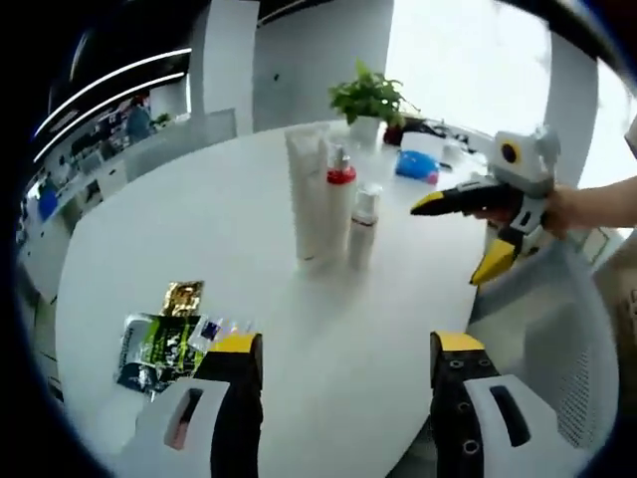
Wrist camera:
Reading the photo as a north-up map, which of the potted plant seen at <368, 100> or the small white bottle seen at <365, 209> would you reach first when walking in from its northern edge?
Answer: The potted plant.
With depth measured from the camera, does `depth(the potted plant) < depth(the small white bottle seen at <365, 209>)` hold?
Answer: No.
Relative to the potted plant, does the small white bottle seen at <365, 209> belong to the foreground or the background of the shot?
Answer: The foreground.
